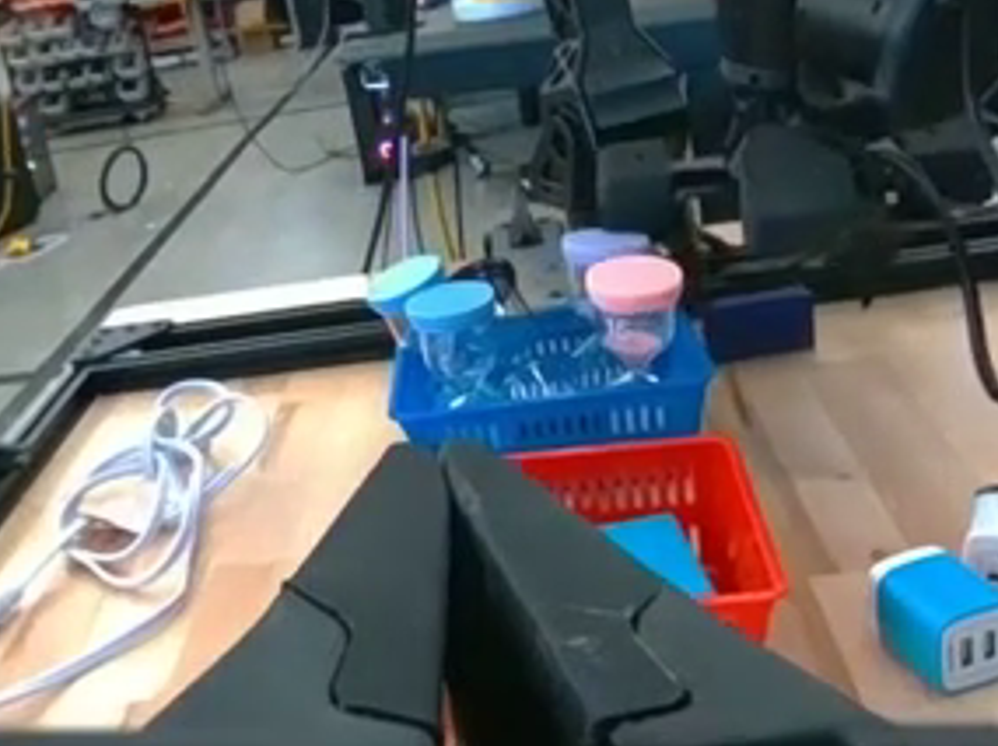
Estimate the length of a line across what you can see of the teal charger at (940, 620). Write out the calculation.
True size ≈ 3.9 cm
Opposite edges: (905, 665), (978, 575)
Size in the image = √((978 - 905)² + (665 - 575)²) = 116 px
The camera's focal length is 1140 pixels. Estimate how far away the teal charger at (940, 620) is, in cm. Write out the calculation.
Distance from the camera = focal length × true size / size in the image = 1140 × 3.9 / 116 = 38.3 cm
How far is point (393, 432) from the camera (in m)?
0.638
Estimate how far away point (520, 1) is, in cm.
106.8
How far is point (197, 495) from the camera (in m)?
0.579
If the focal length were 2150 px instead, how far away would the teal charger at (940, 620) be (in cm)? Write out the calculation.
Distance from the camera = focal length × true size / size in the image = 2150 × 3.9 / 116 = 72.3 cm
